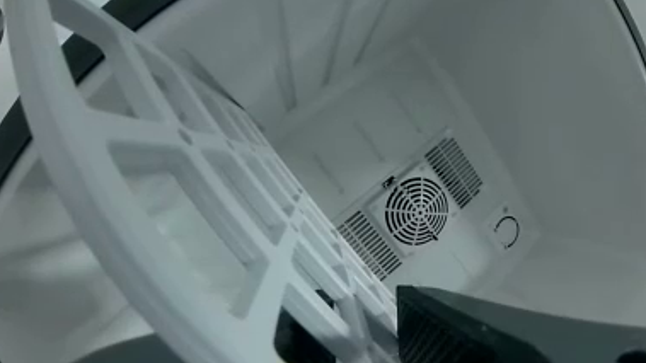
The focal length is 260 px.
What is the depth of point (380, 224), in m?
0.292
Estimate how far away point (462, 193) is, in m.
0.315
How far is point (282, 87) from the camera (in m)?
0.174
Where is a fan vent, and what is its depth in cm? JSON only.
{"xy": [415, 213], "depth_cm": 30.0}
